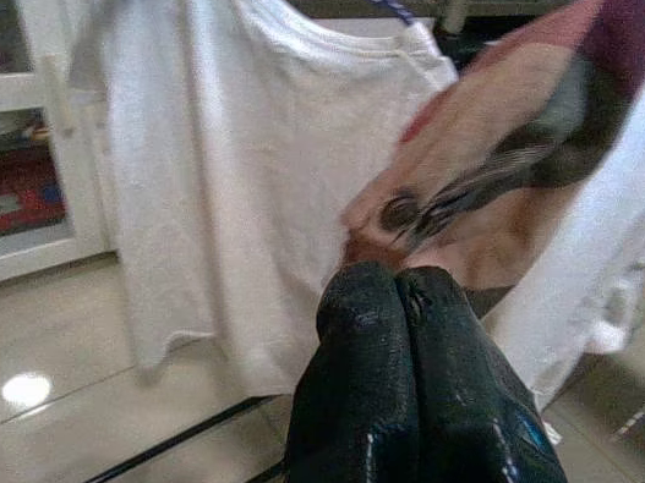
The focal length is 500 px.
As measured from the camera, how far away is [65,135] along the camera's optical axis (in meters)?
0.942

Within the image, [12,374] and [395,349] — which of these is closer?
[395,349]

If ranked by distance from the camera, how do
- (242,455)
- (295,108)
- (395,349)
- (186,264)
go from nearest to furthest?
(395,349) → (295,108) → (186,264) → (242,455)

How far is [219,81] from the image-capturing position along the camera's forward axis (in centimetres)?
48.4

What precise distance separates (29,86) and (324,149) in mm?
645

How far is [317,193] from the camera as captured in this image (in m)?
0.533

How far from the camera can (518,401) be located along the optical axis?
0.202 feet

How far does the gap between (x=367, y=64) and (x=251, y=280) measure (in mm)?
306

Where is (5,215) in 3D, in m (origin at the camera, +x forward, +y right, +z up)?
(1.081, -0.659, 0.053)

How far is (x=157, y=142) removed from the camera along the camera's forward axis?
1.742 ft

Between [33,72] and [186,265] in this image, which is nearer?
[186,265]

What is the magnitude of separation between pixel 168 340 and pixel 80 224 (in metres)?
0.474

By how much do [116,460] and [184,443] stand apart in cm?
11.0

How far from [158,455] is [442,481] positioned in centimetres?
91.6

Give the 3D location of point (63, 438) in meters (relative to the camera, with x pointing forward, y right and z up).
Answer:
(0.872, -0.441, -0.337)

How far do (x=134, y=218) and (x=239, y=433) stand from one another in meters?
0.489

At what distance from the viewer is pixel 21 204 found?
43.02 inches

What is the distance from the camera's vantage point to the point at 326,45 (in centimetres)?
44.8

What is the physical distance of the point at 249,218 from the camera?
0.582 metres

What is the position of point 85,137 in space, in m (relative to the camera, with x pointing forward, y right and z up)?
(0.962, -0.442, 0.194)

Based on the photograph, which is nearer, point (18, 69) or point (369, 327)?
point (369, 327)

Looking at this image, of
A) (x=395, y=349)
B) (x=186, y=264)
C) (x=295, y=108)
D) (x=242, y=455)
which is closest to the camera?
(x=395, y=349)

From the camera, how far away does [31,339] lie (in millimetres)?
986
